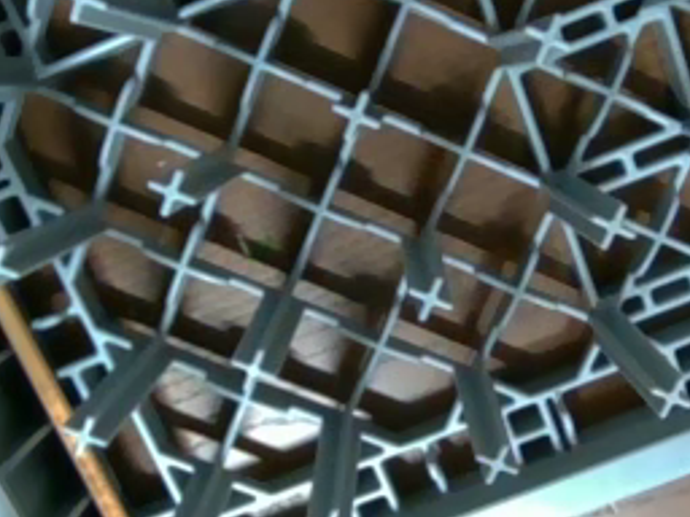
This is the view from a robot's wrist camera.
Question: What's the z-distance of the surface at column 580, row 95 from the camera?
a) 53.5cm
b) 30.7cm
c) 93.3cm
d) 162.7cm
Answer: b

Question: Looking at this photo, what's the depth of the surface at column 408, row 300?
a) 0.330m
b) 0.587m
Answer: a

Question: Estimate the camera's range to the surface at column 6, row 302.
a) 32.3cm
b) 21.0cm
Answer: a

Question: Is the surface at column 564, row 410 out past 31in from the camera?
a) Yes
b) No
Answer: b

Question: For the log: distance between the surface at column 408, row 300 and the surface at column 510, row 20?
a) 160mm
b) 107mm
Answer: b

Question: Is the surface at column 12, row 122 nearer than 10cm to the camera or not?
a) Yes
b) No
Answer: b

